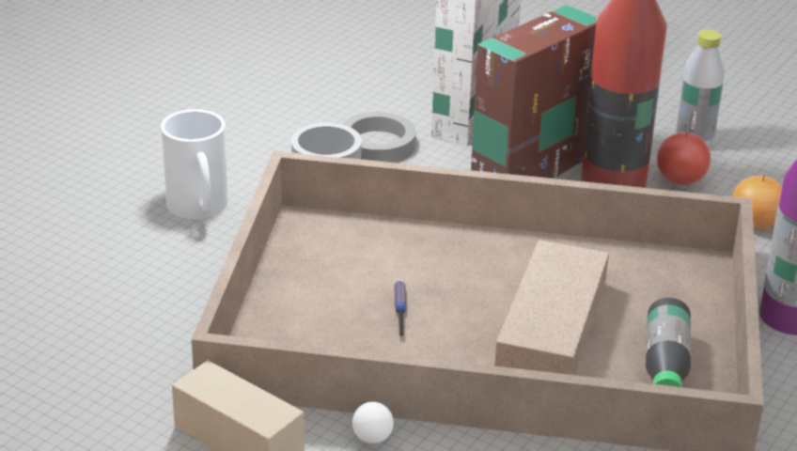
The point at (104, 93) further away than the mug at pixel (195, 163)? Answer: yes
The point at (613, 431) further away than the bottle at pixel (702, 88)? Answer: no
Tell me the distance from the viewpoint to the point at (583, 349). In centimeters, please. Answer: around 182 cm
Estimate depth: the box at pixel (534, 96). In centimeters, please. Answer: around 203 cm
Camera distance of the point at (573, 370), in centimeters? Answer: around 176 cm
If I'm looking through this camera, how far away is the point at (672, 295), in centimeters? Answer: around 192 cm
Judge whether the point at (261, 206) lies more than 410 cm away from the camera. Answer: no
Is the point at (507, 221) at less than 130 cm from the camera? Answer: no
